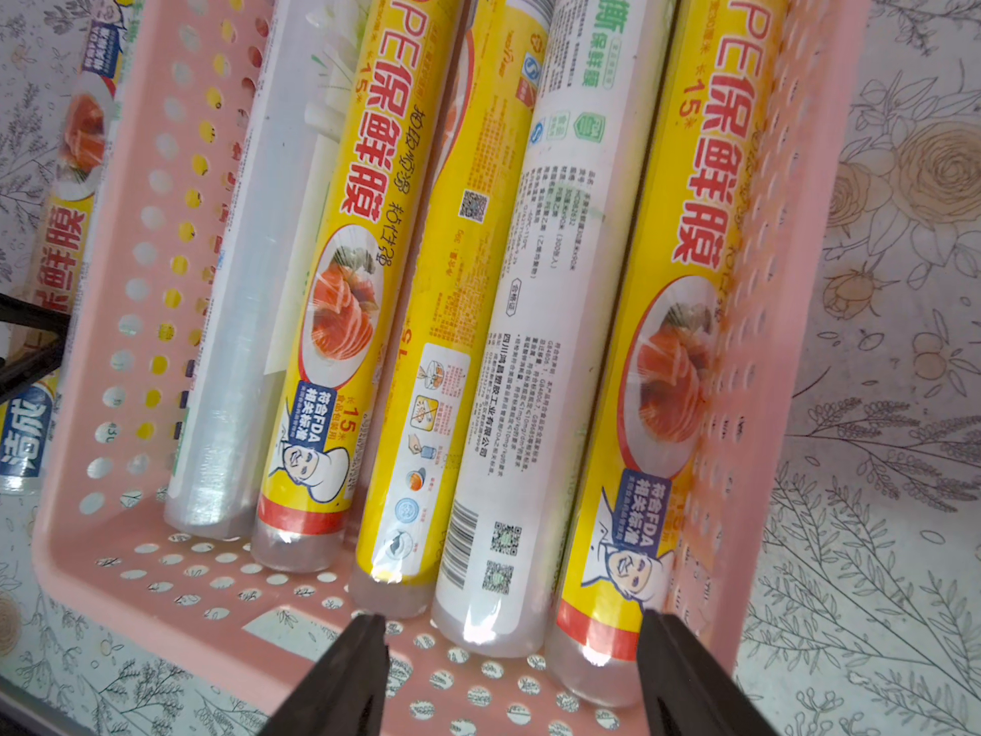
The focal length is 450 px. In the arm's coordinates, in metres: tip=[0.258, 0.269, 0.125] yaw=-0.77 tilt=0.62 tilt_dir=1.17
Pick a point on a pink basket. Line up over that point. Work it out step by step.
Pink basket: at (484, 728)
Spot straight below the gripper: (565, 556)
Offset right in the picture ≈ -0.023 m
Offset up in the picture ≈ -0.048 m
Picture right, in the arm's axes = (cos(yaw), sin(yaw)) = (cos(-0.77), sin(-0.77)) = (0.718, -0.696)
Picture up, in the arm's axes = (-sin(yaw), cos(yaw)) = (0.696, 0.718)
Move = offset right × picture right + offset up × picture up = -0.023 × (0.718, -0.696) + (-0.048) × (0.696, 0.718) = (-0.050, -0.018) m
Goal = tip + move = (0.258, 0.269) + (-0.050, -0.018) = (0.208, 0.251) m
Length of the move = √((-0.050)² + (-0.018)²) = 0.053 m
Already lined up (within 0.02 m)? 0.053 ≥ 0.02, so no
